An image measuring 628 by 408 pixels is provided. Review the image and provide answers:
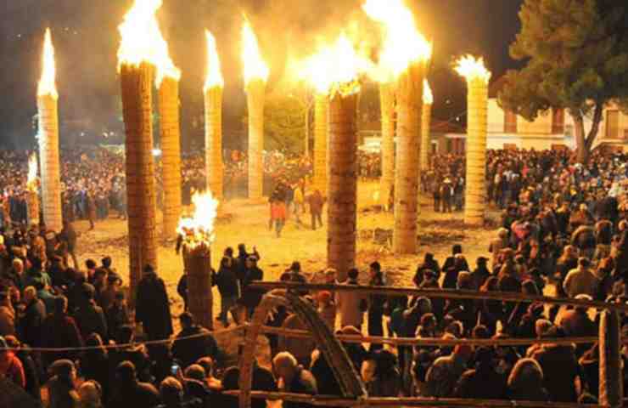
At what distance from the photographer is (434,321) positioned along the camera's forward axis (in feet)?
24.0

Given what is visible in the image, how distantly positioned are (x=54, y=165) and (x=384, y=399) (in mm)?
16737

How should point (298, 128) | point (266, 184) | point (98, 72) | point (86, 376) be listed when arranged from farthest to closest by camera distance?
point (98, 72)
point (298, 128)
point (266, 184)
point (86, 376)

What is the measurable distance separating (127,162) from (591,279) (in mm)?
7705

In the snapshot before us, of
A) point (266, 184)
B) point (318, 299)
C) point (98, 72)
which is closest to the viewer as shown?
point (318, 299)

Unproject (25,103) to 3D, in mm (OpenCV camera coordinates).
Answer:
(-22672, -7913, 55312)

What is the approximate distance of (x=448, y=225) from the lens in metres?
20.7

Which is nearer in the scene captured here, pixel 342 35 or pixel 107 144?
pixel 342 35

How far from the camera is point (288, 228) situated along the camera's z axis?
67.9 feet

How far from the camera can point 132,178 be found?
1213 cm

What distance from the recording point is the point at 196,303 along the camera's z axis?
32.7ft

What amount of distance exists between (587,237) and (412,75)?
5.64m

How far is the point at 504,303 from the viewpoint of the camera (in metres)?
9.03

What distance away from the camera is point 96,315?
823cm

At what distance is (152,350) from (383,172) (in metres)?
18.6

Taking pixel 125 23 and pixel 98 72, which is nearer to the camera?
pixel 125 23

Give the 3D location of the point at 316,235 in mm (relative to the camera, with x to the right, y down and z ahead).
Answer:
(59, 859, 19500)

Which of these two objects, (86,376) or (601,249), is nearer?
(86,376)

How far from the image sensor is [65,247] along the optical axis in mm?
14172

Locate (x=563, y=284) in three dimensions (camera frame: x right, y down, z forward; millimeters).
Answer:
(3486, 1119, 9805)

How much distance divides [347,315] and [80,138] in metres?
52.0

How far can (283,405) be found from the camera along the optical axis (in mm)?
6277

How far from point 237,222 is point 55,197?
5.67 meters
